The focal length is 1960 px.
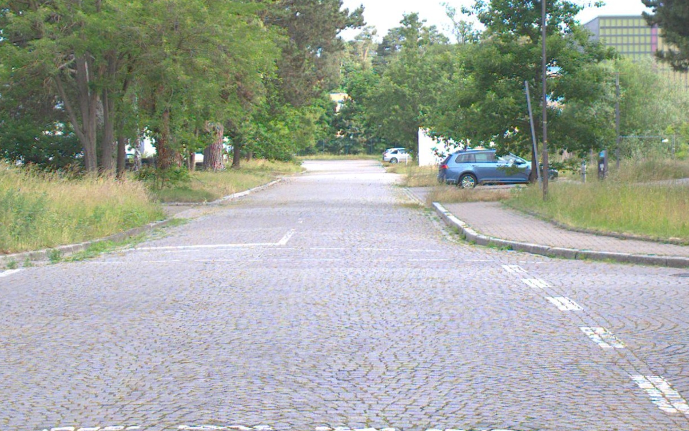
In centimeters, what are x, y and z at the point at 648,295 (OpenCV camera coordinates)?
(296, 77, 1907)

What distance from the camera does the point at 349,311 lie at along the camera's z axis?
56.4 ft

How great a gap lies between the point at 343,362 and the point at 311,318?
10.7 feet

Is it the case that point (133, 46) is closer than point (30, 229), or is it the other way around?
point (30, 229)

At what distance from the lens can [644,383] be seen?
40.7ft

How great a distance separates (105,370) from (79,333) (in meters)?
2.70

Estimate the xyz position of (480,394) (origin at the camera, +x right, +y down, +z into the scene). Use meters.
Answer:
(0.81, 1.06, 11.77)

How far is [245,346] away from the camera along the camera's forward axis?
14470 millimetres

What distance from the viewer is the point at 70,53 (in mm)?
54758

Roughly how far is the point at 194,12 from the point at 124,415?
4285 cm

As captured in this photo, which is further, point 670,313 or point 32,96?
point 32,96

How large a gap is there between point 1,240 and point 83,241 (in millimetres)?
3410

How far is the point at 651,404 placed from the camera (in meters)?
11.5

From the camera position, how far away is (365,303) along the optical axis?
18320mm

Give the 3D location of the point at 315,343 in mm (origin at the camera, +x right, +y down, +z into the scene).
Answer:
(-213, 939, 14544)

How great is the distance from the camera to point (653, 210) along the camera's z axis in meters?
31.4

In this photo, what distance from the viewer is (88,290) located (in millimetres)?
20426

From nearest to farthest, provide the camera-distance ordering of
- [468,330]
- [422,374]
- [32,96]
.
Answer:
[422,374]
[468,330]
[32,96]

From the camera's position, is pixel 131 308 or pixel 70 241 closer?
pixel 131 308

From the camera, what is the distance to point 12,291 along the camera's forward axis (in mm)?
20428

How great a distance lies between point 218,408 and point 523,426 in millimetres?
1717

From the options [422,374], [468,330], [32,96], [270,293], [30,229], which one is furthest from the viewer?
[32,96]

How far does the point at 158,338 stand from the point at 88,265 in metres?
9.82
